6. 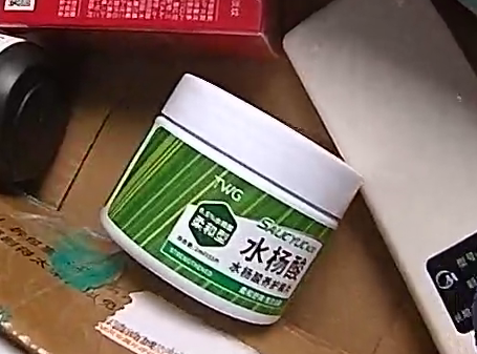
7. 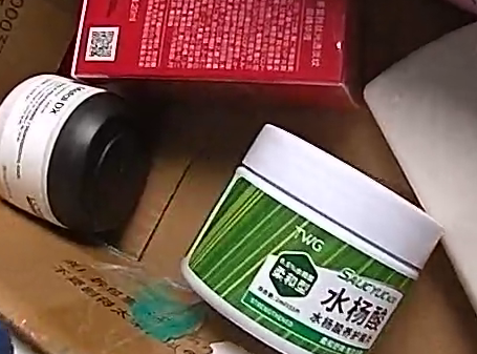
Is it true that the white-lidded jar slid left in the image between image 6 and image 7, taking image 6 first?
no
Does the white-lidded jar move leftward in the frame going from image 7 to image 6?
yes
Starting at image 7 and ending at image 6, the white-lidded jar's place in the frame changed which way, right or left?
left
